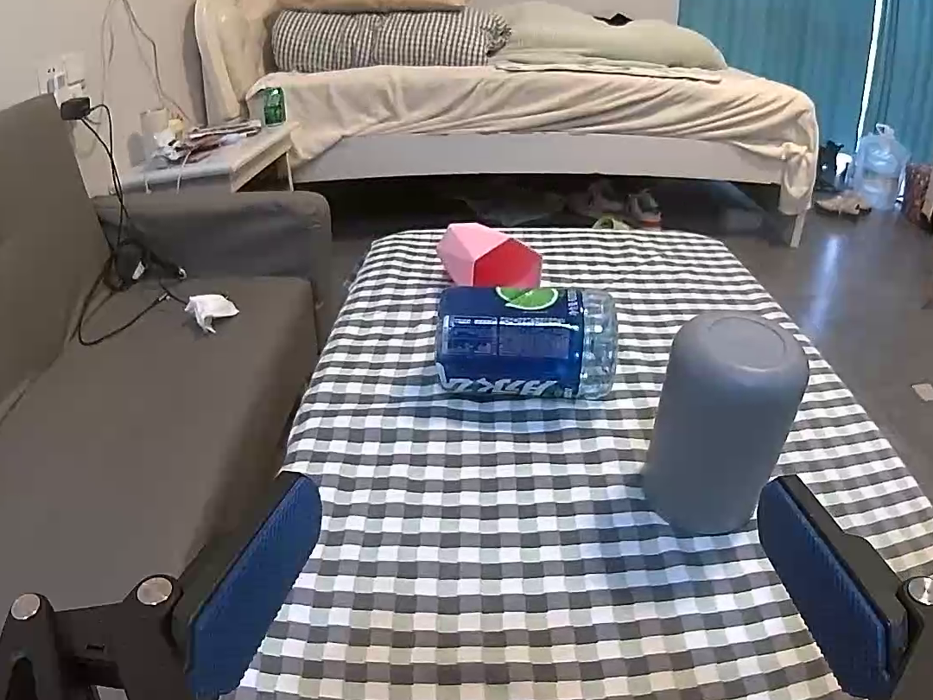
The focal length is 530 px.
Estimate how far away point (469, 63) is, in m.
1.637
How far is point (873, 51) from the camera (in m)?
2.856
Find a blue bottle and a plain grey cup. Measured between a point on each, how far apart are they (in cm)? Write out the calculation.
Blue bottle: pixel (503, 340), depth ≈ 31.6 cm
Plain grey cup: pixel (738, 372), depth ≈ 21.8 cm
Gap across the image ≈ 10.7 cm
Depth gap = 31.6 - 21.8 = 9.8 cm
Total distance = √(gap across the image² + depth gap²) = √(10.7² + 9.8²) = 14.5 cm
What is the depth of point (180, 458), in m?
0.531
